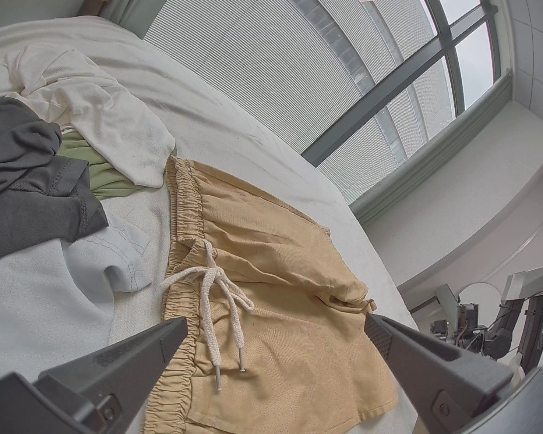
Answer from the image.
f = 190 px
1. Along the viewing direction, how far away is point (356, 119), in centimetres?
121.8 centimetres
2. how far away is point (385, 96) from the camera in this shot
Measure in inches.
43.0 inches
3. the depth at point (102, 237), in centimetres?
11.7 centimetres
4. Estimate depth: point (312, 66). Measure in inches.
38.6 inches
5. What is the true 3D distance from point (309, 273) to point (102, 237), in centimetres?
23.6 centimetres
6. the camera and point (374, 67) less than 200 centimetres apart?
yep
